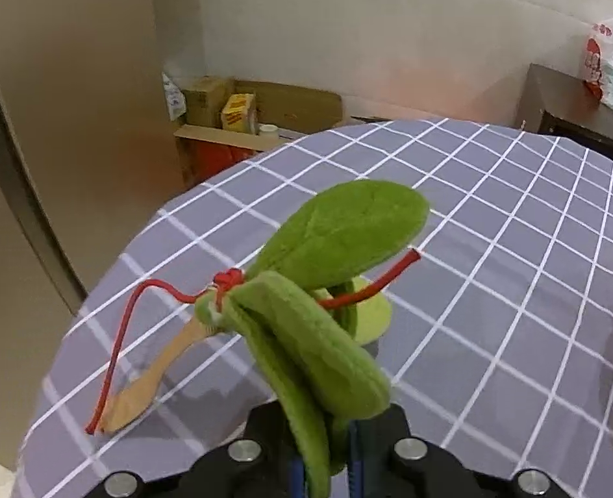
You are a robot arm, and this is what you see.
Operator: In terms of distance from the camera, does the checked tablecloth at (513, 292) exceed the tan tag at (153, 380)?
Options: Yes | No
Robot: Yes
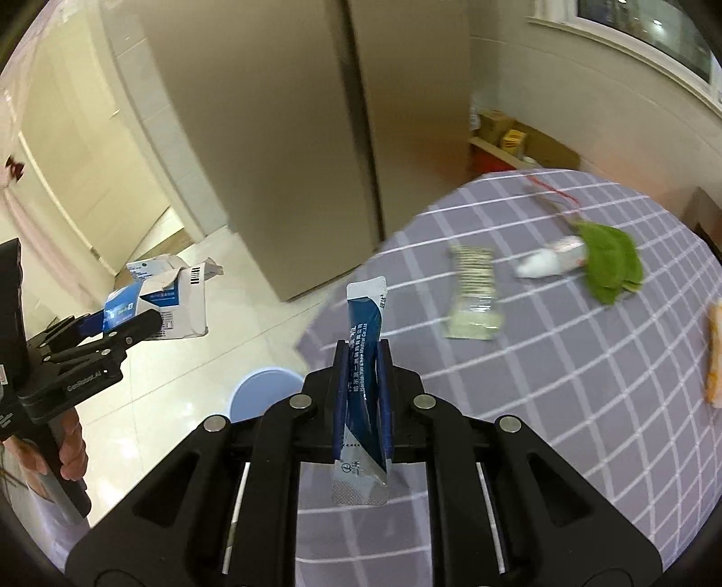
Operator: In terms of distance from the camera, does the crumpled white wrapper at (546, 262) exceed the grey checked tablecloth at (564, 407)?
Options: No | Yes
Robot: Yes
